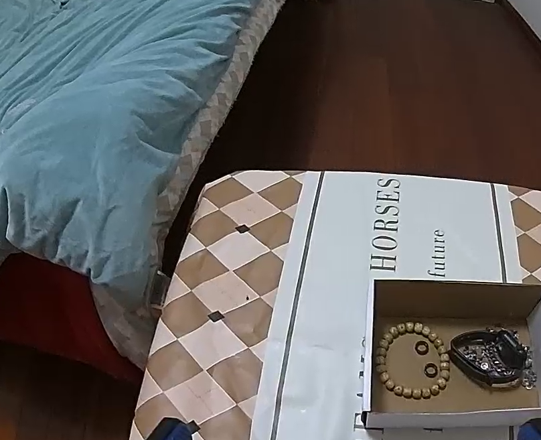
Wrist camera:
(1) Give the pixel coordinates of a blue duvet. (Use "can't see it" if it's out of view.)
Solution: (x=35, y=116)
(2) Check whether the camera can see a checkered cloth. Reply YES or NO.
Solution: YES
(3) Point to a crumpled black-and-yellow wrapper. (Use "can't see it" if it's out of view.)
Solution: can't see it
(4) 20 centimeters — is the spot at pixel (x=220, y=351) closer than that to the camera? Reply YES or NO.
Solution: NO
